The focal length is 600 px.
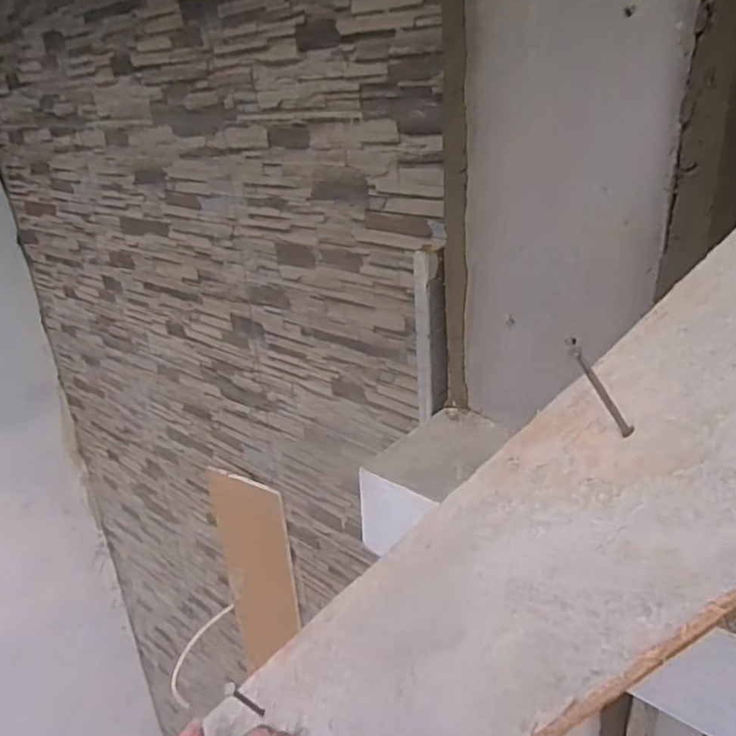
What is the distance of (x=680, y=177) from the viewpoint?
14.64 inches

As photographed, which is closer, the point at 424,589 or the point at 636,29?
the point at 424,589

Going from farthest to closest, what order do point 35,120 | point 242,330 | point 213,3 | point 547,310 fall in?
point 35,120 → point 242,330 → point 213,3 → point 547,310

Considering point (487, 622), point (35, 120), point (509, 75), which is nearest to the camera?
point (487, 622)

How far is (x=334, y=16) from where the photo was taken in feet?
1.889

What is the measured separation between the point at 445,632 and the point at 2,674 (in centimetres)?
171.1

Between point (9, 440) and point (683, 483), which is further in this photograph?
point (9, 440)

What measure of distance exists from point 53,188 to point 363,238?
0.785m

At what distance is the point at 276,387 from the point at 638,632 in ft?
2.396

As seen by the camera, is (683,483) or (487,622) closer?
(683,483)

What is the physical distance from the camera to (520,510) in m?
0.237

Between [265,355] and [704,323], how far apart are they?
70.2cm

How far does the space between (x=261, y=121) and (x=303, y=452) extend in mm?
453

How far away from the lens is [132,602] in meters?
1.660

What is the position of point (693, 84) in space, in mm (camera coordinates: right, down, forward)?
(191, -166, 348)

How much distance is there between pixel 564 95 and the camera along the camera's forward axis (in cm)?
40.1

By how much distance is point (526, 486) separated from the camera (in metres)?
0.241

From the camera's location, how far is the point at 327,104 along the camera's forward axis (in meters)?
0.626

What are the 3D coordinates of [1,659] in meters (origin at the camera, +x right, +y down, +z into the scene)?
(-0.896, 0.712, 1.507)

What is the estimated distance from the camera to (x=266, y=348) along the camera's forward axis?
2.804 feet

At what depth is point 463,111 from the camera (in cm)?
45.2

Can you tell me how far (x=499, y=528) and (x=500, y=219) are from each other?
0.294 m

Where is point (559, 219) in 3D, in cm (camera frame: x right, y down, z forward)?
(13.9, -10.8, 43.4)
